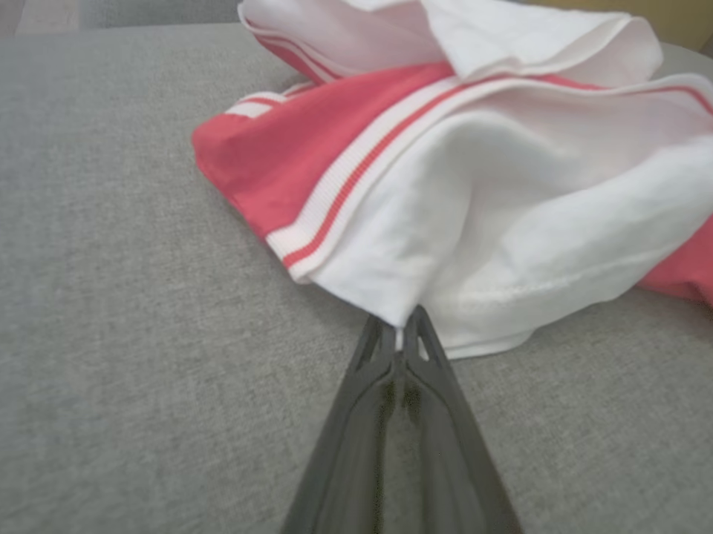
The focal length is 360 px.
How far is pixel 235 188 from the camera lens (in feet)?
0.399

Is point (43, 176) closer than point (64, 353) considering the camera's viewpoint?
No

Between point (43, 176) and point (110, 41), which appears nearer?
point (43, 176)

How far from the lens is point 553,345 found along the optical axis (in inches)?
4.52

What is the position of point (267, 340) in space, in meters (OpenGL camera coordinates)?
(-0.025, -0.021, -0.106)

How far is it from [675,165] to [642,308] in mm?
61

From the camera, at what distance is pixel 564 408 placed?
0.103 m

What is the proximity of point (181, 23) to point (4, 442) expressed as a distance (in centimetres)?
42.1

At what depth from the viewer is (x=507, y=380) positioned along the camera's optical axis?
0.106 meters

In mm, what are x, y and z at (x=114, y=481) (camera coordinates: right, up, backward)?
(-55, -49, -84)

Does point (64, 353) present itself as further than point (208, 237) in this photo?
No

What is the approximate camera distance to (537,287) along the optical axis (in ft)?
0.326

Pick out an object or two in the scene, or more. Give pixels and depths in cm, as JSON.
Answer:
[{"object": "white hem", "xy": [487, 296], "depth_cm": 10.2}]

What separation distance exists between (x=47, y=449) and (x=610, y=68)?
0.198 m

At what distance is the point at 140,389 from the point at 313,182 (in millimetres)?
72

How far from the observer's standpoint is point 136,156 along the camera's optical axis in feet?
0.480

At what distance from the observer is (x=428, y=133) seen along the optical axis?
9.2 cm

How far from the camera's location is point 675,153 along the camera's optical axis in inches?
3.74
